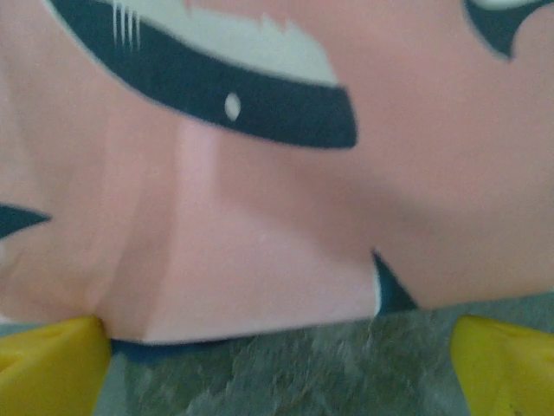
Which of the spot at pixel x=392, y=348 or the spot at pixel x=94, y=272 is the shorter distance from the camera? The spot at pixel x=94, y=272.
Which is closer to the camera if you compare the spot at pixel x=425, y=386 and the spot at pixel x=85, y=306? The spot at pixel x=85, y=306.
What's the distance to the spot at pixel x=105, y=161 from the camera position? Approx. 4.1 inches.
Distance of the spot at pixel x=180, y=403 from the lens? Approx. 4.7 inches.
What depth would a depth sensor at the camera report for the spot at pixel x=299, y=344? Approx. 4.9 inches.
